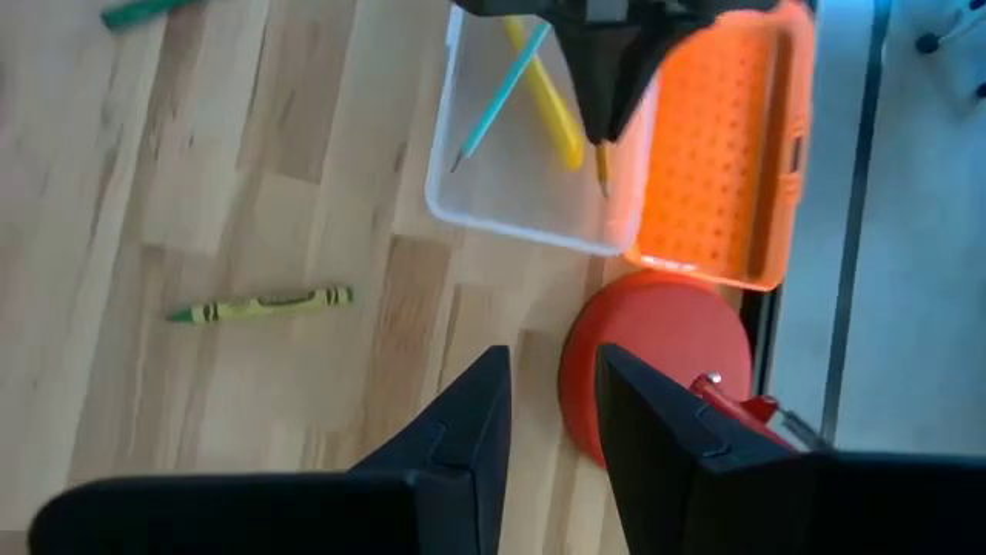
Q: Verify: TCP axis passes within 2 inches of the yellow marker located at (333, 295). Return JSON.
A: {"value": false}
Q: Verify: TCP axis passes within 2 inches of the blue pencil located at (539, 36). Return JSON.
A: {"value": false}
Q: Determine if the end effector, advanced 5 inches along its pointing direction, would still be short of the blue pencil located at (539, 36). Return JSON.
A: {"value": true}
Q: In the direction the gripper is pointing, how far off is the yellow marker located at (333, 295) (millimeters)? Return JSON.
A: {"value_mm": 163}
